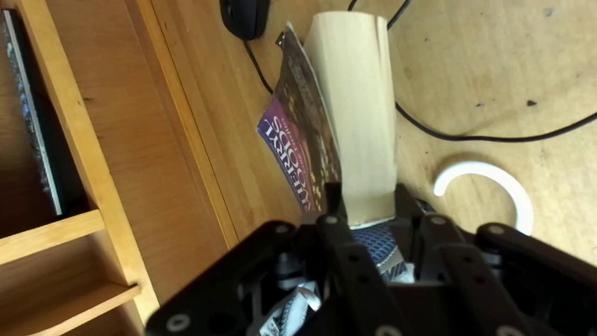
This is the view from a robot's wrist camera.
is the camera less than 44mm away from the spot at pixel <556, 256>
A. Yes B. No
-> B
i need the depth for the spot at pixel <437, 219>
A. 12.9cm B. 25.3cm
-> A
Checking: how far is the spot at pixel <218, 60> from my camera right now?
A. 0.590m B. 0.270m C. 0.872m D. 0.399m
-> D
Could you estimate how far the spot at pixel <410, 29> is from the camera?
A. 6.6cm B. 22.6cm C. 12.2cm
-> B
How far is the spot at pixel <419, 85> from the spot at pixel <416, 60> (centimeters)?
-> 1.6cm.
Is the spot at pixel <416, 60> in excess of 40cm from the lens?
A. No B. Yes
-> A
